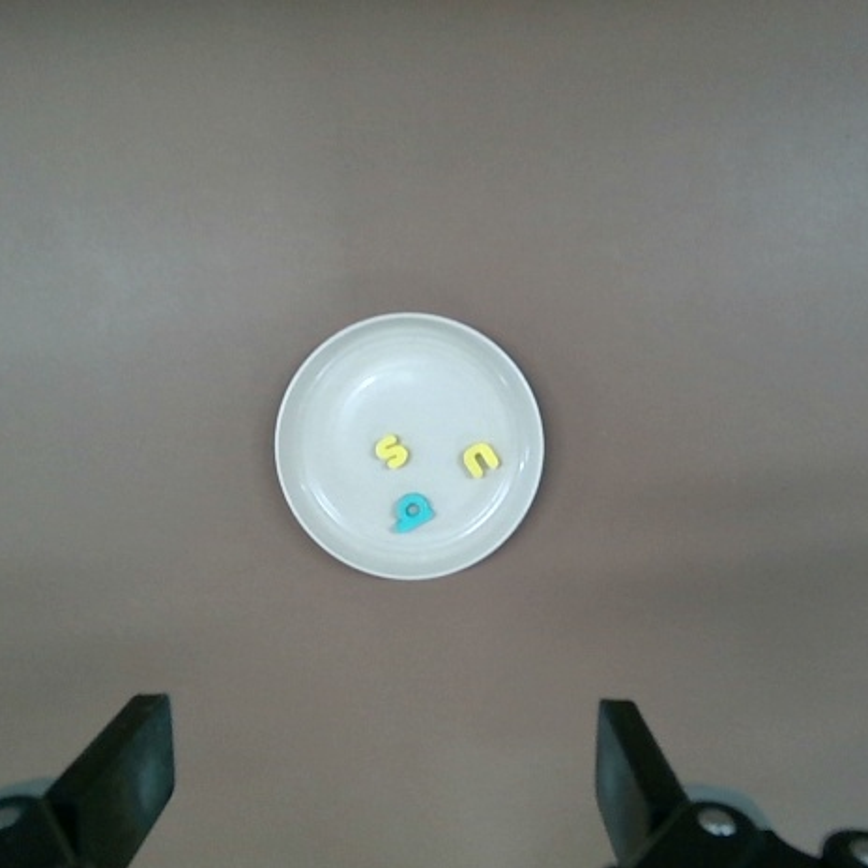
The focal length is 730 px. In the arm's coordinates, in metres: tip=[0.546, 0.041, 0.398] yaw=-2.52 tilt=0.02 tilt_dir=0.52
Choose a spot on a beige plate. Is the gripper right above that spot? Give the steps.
Beige plate: pixel (341, 386)
Spot straight below the gripper: (431, 471)
Offset right in the picture ≈ -0.067 m
Offset up in the picture ≈ 0.066 m
Picture right, in the arm's axes = (cos(yaw), sin(yaw)) = (cos(-2.52), sin(-2.52)) = (-0.813, -0.582)
Picture up, in the arm's axes = (-sin(yaw), cos(yaw)) = (0.582, -0.813)
Move = offset right × picture right + offset up × picture up = -0.067 × (-0.813, -0.582) + 0.066 × (0.582, -0.813) = (0.093, -0.015) m
New position = tip + move = (0.546, 0.041) + (0.093, -0.015) = (0.639, 0.026) m
Length of the move = √(0.093² + (-0.015)²) = 0.094 m
Lined up (within 0.02 m)? 0.094 ≥ 0.02, so no
